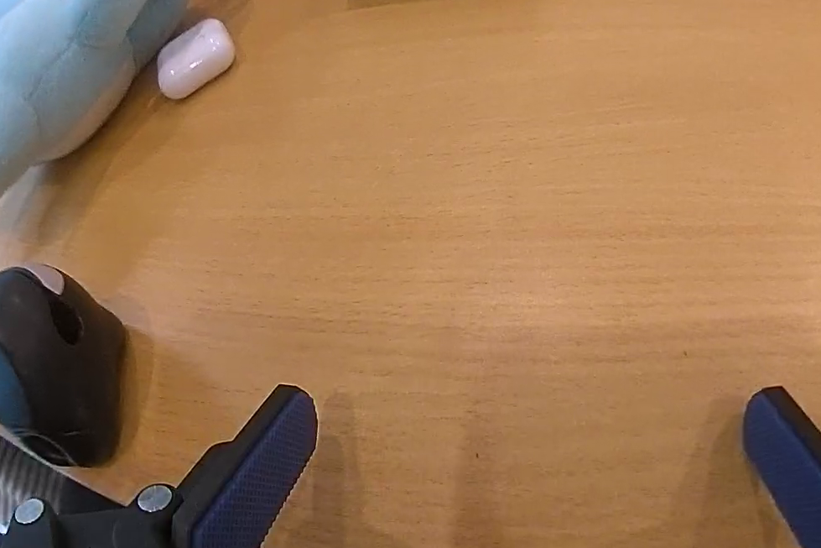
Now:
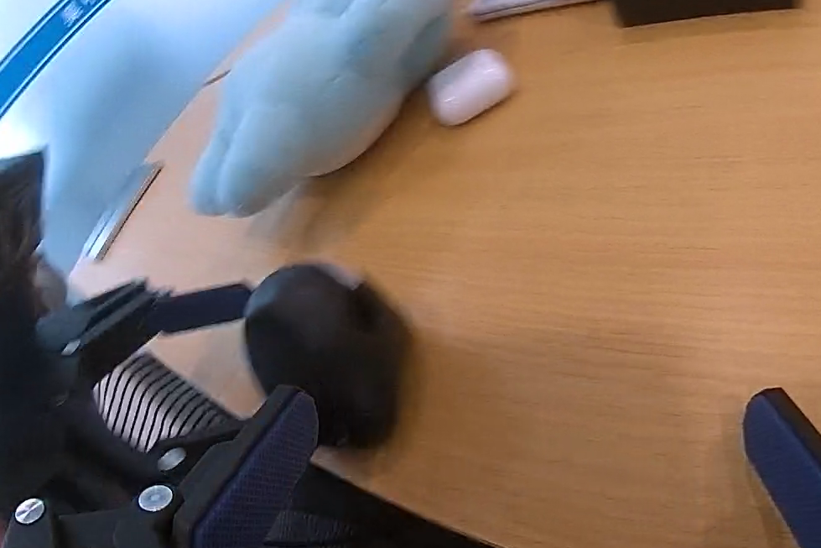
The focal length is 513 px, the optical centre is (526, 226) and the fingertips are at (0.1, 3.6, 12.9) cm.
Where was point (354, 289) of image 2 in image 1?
[58, 292]
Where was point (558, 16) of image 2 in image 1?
out of view
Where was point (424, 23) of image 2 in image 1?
out of view
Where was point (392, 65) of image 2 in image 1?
[119, 38]
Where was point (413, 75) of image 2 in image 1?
[142, 48]
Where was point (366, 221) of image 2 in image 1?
[92, 207]
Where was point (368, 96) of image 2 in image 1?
[94, 71]
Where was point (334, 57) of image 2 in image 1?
[62, 30]
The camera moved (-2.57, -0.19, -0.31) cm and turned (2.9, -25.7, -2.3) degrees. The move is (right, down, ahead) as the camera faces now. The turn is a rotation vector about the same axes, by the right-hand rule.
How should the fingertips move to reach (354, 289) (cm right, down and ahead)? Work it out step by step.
In image 1: (58, 292)
Lens distortion: too large to triangulate
Depth by eye ≈ 16.8 cm
Right of the camera ≈ -5.9 cm
Down from the camera ≈ 2.2 cm
Offset = (right, down, depth) − fingertips = (-5.9, 2.2, 16.8) − (0.1, 3.6, 12.9) = (-6.0, -1.4, 3.9) cm
Would closing now pinch that exact spot? no
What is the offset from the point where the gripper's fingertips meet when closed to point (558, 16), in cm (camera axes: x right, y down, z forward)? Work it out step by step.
In image 1: out of view, so can't triangulate
Depth by eye ≈ 30.3 cm
Right of the camera ≈ 2.0 cm
Down from the camera ≈ -13.2 cm
Offset = (right, down, depth) − fingertips = (2.0, -13.2, 30.3) − (0.1, 3.6, 12.9) = (1.9, -16.8, 17.4) cm
Would closing now pinch that exact spot? no
